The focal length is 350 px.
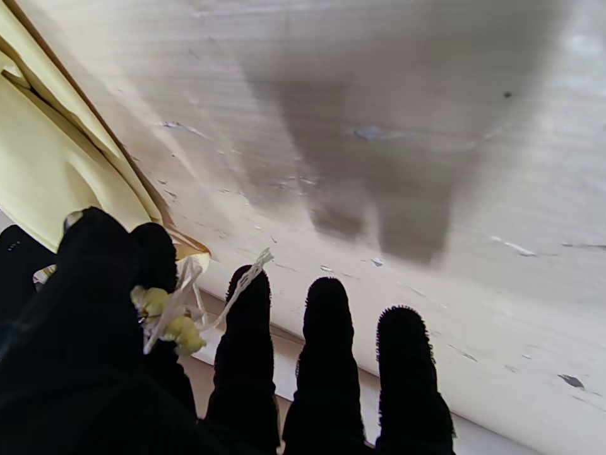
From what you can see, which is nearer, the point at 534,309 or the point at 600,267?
the point at 600,267

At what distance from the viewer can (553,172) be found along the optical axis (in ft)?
0.292

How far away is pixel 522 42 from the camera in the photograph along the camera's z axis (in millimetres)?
68

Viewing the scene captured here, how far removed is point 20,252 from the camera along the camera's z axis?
0.623ft

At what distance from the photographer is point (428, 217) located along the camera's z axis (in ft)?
0.410

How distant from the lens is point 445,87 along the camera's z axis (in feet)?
0.268

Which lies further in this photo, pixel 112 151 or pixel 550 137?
pixel 112 151

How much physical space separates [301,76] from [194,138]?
73mm

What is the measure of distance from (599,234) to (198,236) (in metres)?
0.263

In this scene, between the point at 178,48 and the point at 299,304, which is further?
the point at 299,304

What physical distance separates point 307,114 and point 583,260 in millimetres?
90

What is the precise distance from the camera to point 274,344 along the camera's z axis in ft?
1.600

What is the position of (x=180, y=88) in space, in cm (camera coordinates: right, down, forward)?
(-4.5, -5.1, 12.3)

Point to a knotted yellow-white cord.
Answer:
(175, 313)

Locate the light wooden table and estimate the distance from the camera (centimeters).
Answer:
[433, 158], 10.1 centimeters

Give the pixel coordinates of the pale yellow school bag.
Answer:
(11,145)

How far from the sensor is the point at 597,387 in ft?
0.598

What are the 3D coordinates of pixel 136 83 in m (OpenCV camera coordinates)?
(-0.068, -0.059, 0.134)

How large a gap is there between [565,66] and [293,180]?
0.300 ft

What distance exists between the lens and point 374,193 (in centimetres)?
12.6
